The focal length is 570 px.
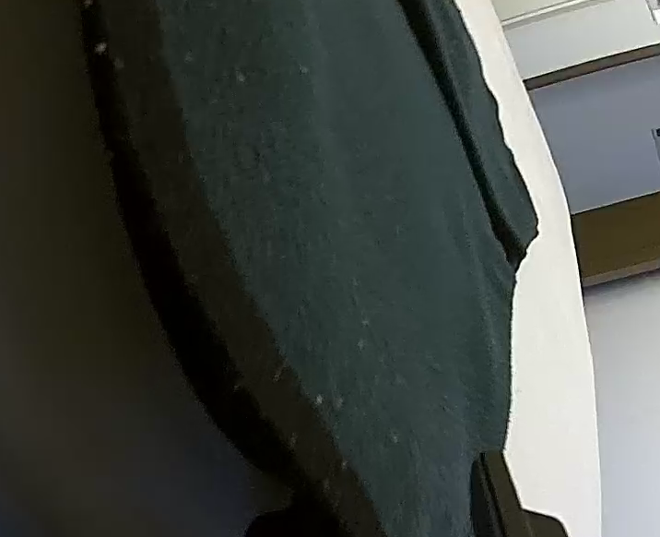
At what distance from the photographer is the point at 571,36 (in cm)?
275.2

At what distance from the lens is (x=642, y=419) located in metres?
1.758

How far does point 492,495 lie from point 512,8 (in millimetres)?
2830

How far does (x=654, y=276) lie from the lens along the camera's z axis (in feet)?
8.368

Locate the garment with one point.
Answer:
[314,124]

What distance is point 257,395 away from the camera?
0.263 feet

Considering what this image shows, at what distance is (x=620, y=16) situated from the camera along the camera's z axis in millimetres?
2647

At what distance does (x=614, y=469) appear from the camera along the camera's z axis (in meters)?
1.625

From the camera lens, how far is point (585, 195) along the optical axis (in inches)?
140.41

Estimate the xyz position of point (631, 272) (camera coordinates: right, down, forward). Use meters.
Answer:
(1.492, 0.002, 2.552)

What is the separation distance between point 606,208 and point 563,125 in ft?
2.015

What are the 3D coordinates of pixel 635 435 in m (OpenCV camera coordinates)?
(1.047, 0.571, 1.701)

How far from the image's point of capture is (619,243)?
2837 millimetres

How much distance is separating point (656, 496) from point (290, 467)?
179.5cm
